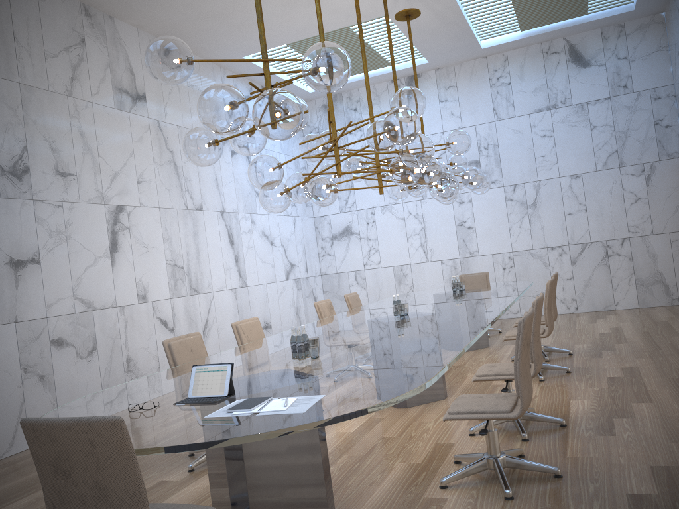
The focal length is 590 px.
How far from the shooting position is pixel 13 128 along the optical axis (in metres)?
6.09

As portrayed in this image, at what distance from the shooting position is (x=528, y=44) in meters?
10.8

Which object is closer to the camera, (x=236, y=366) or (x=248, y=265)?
(x=236, y=366)

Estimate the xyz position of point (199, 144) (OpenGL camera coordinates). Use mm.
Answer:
(-957, 752, -4031)

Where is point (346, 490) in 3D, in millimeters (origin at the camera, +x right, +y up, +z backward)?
(44, -1482, -3686)

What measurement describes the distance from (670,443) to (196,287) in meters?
6.43

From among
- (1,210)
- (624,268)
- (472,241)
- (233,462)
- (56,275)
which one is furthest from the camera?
(472,241)

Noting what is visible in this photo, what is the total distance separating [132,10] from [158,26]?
0.57 metres

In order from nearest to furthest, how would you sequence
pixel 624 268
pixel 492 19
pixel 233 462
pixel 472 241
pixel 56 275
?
pixel 233 462
pixel 56 275
pixel 492 19
pixel 624 268
pixel 472 241

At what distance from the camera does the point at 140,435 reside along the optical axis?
234 cm

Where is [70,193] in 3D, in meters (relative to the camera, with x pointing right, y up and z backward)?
(-3.05, 0.70, -6.67)

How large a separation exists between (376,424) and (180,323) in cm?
400

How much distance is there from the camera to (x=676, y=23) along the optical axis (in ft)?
30.2

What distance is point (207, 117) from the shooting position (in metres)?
3.17

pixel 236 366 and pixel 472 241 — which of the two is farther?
pixel 472 241

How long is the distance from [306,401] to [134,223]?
5.68 metres

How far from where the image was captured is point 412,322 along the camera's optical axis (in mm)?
5126

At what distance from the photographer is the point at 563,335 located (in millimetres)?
8507

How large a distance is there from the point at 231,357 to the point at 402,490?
156cm

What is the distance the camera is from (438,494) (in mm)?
3456

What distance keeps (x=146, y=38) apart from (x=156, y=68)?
18.0 ft

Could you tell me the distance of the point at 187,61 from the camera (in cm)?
342

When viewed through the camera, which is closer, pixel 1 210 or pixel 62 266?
pixel 1 210
